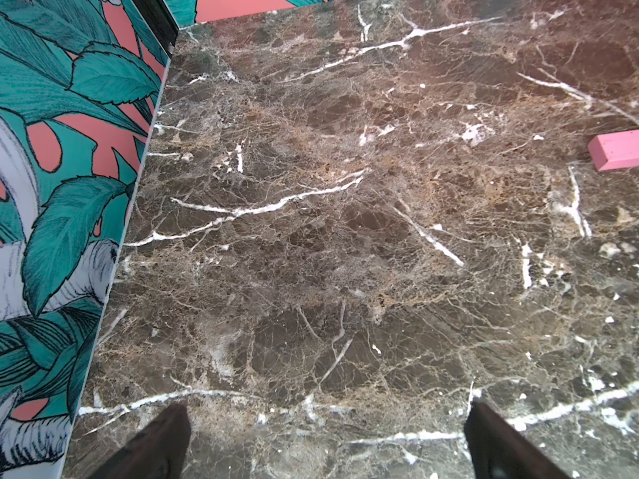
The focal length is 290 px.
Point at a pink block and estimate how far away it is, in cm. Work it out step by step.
Pixel: (627, 149)
Endpoints: (631, 131), (636, 165)
Span in the image = sqrt((636 - 631)**2 + (165 - 131)**2) = 34 px
Physical span ~ 3.2 cm
Depth = focal length * physical span / span in the image = 290 * 3.2 / 34 = 27.3 cm
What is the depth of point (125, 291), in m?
0.315
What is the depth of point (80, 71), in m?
0.348
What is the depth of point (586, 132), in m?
0.298
